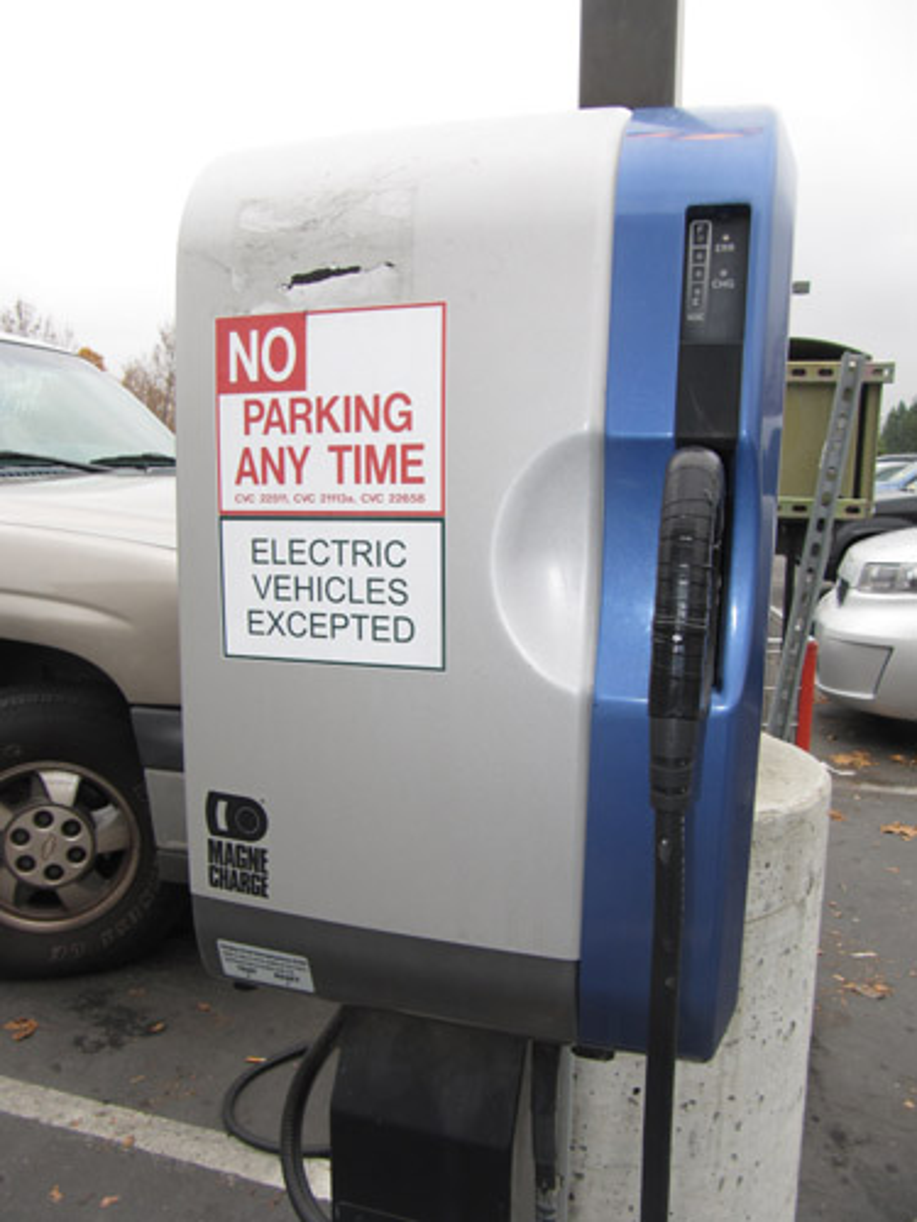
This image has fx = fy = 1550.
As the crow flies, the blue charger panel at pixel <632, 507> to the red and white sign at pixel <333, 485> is 20.8 cm.
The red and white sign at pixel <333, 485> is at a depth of 107.6 cm.
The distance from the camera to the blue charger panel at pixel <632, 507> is 102.8 cm.
